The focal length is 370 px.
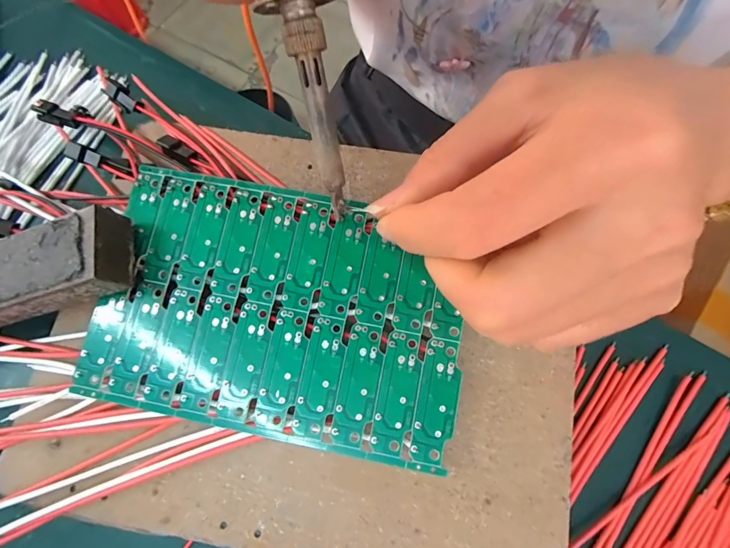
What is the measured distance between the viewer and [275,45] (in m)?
1.184

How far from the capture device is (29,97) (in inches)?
8.64

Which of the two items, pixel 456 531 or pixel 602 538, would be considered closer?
pixel 456 531

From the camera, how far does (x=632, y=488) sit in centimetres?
15.3

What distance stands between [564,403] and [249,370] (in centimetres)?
11.9

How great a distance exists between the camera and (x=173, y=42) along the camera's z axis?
1.237 metres

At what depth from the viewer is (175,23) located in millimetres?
1242

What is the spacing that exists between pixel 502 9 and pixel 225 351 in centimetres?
21.2

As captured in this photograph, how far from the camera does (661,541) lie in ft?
0.487

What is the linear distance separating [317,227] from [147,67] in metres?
0.176

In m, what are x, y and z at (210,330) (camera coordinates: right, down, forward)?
(-0.058, 0.021, 0.139)

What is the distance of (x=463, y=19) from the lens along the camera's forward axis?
0.672 ft

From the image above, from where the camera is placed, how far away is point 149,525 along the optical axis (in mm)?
136

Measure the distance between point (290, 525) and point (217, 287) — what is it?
0.299 feet

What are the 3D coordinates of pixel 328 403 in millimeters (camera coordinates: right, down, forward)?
(-13, 46, 132)

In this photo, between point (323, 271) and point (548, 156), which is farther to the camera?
point (323, 271)

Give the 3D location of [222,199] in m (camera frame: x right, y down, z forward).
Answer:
(-0.057, -0.029, 0.147)

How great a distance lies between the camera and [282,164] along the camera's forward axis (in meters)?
0.173

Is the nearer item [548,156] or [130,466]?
[548,156]

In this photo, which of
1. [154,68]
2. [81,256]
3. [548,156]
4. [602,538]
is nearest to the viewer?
[548,156]

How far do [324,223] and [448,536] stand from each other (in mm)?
122

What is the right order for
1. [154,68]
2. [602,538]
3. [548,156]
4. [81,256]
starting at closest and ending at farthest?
[548,156]
[81,256]
[602,538]
[154,68]

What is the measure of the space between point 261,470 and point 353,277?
81mm
